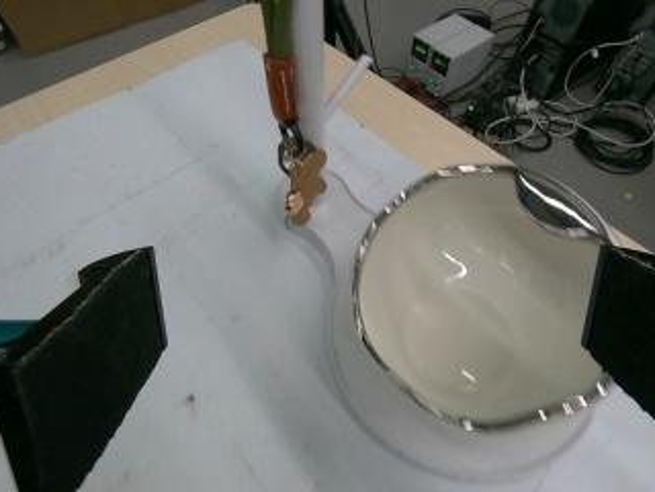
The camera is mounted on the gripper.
Not the pixel distance, the real one: how far is the empty bowl at (x=373, y=255) from the keys at (x=301, y=185)?
Answer:
About 84 mm.
Not the pixel distance, the real one: how far is the surface at (x=289, y=435) from the surface at (x=627, y=142)?
Answer:
About 1431 mm.
Not the pixel distance, the real one: how far is the surface at (x=477, y=285) from the surface at (x=256, y=402)?
Answer:
About 150 mm.
Not the pixel distance, the real one: how far is the surface at (x=422, y=433) from the surface at (x=580, y=91)?
Answer:
About 1510 mm.
Estimate the distance between the camera and the keys at (x=301, y=185).
Answer:
About 289 mm.
Where along the depth axis is the empty bowl at (x=373, y=255), counting from the camera?
Answer:
About 229 mm.
What's the range from the camera to the surface at (x=289, y=435)?
Answer:
About 253 mm.
which of the surface at (x=422, y=433) and the surface at (x=627, y=142) does the camera see from farther away
Answer:
The surface at (x=627, y=142).
